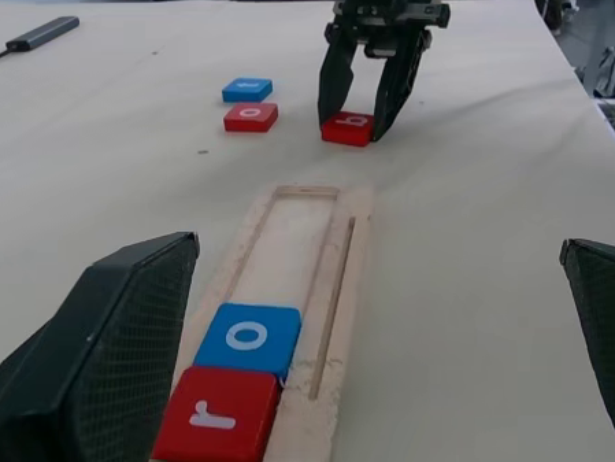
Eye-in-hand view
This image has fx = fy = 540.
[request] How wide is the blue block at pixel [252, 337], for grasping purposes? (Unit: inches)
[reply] ~1.3 in.
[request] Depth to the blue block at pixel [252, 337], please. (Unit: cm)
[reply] ~19.2 cm.
